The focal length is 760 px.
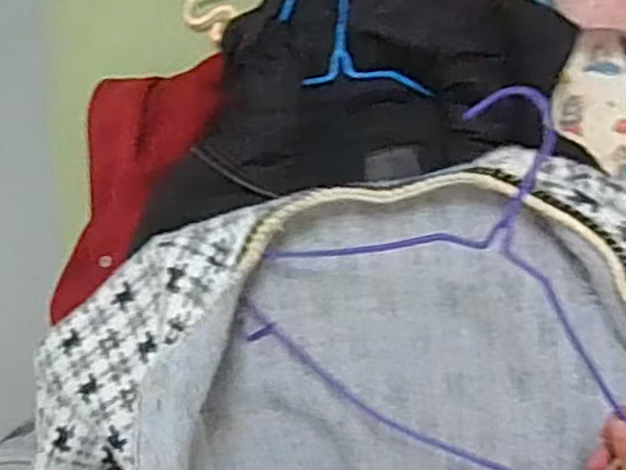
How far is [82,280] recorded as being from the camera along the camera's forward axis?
0.77 m

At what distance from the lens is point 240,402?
0.64 m

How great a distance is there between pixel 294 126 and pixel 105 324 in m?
0.25

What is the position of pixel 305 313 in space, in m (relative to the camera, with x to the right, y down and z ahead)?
(-0.008, 0.069, 0.655)

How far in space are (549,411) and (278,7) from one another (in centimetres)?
43.0

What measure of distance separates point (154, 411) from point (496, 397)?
296mm

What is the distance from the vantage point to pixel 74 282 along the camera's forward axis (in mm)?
781

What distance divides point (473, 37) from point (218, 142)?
23.5cm

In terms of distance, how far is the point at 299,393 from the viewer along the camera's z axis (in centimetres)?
63.3

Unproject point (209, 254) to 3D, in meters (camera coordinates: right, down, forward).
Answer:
(-0.088, 0.018, 0.641)

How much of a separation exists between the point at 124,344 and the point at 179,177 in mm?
159

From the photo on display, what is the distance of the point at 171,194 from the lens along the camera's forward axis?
2.314 feet

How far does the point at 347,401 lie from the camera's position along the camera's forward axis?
62.5 cm

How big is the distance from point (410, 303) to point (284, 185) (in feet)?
0.51

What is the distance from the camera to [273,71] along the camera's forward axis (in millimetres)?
715

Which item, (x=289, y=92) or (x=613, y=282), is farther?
(x=289, y=92)

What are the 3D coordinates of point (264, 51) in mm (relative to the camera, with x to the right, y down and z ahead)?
(-45, -160, 718)

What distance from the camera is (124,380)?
2.132 ft

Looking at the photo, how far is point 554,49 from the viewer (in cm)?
68.9
